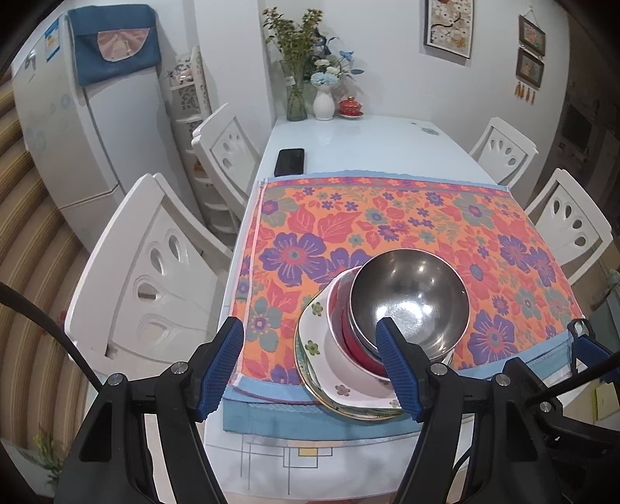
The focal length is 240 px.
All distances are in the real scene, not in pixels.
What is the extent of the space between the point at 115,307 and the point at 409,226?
51.5cm

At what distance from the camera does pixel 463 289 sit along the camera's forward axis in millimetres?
196

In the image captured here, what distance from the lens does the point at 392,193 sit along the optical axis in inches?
20.28

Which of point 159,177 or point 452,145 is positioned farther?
point 452,145

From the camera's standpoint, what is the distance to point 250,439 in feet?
0.752

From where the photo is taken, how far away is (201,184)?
45.75 inches

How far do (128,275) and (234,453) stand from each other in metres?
0.284

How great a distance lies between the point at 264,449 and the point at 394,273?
0.263 meters

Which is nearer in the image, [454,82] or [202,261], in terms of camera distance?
[202,261]

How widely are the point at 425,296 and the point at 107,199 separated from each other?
1.017 meters

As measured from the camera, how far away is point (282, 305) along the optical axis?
1.119ft

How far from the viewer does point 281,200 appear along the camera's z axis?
50.6 centimetres

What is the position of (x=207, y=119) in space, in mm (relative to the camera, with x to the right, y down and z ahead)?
(-271, -379, 528)

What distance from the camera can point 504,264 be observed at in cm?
36.9

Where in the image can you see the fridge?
(52,40)

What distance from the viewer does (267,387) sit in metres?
0.262

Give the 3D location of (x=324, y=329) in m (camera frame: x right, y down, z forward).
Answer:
(0.020, 0.085, 0.278)

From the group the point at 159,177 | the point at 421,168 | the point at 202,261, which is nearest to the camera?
the point at 159,177
